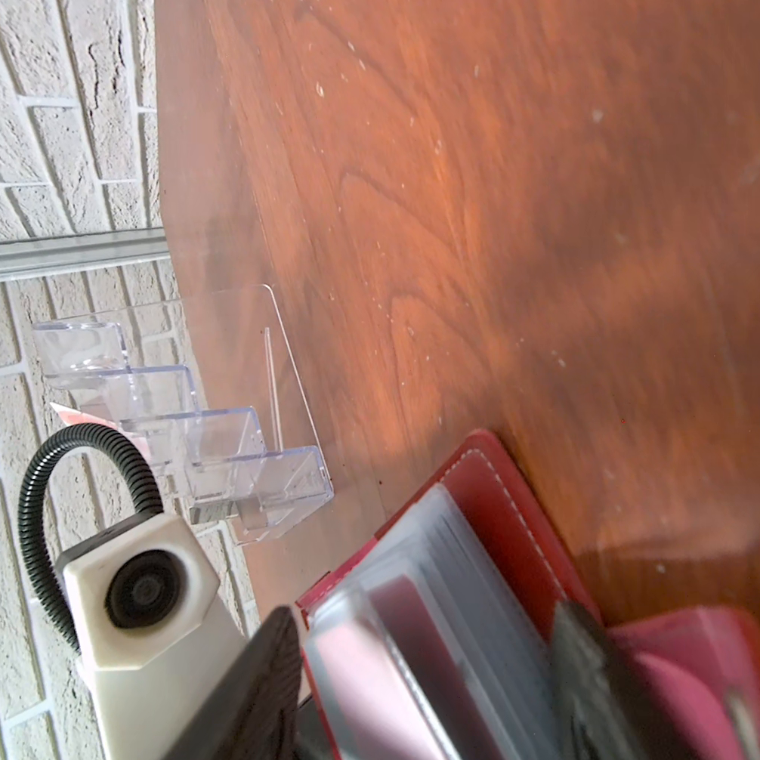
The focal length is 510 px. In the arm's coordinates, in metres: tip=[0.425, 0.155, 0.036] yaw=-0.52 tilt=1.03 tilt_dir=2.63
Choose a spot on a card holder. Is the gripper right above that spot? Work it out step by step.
Card holder: at (503, 522)
Spot straight below the gripper: (486, 593)
Error right in the picture ≈ -0.007 m (measured in the arm's xy plane; from this camera angle, the point appears right of the landing spot)
Error up in the picture ≈ 0.008 m
Picture right, in the arm's axes = (cos(yaw), sin(yaw)) = (cos(-0.52), sin(-0.52)) = (0.868, -0.497)
Picture up, in the arm's axes = (-sin(yaw), cos(yaw)) = (0.497, 0.868)
Move = error right × picture right + error up × picture up = -0.007 × (0.868, -0.497) + 0.008 × (0.497, 0.868) = (-0.002, 0.010) m
Goal = tip + move = (0.425, 0.155) + (-0.002, 0.010) = (0.423, 0.165) m
Distance to move = √((-0.002)² + 0.010²) = 0.010 m
Lined up (within 0.02 m)? 0.010 < 0.02, so yes
